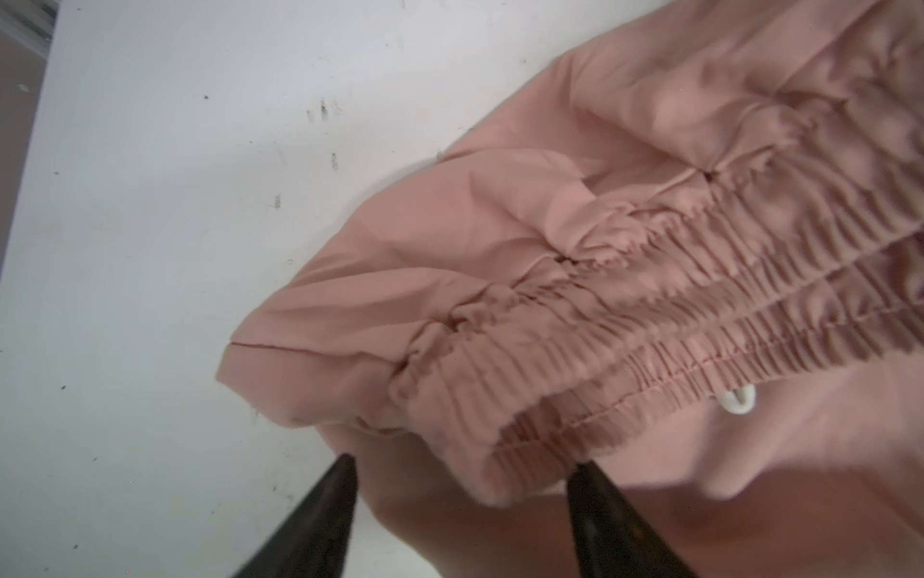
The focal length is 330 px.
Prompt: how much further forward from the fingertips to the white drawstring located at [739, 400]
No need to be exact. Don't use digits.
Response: Twenty-five millimetres.

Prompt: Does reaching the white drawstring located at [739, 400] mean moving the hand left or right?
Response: Right.

